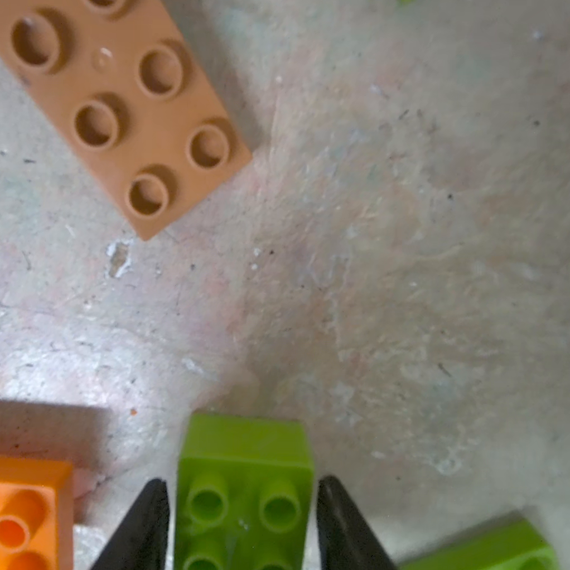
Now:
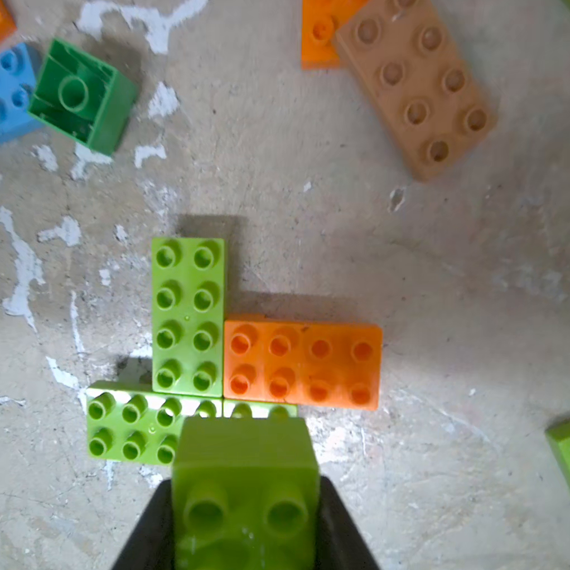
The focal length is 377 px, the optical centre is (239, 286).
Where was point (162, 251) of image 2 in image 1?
out of view
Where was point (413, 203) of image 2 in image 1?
[144, 267]
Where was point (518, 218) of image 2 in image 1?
[298, 304]
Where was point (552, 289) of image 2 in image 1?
[341, 409]
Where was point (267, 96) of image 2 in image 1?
out of view
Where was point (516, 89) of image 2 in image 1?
[298, 99]
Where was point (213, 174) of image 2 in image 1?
out of view
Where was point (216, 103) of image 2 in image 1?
out of view
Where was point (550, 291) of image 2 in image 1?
[338, 412]
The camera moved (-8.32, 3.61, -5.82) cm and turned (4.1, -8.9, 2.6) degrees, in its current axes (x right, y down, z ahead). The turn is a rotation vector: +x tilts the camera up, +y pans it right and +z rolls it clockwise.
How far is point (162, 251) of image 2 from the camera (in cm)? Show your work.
In image 1: out of view, so can't triangulate
Depth by eye ≈ 15.6 cm
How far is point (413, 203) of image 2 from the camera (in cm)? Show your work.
In image 1: (144, 267)
Lens distortion: small, but non-square pixels can throw off triangulation
Depth by eye ≈ 15.9 cm
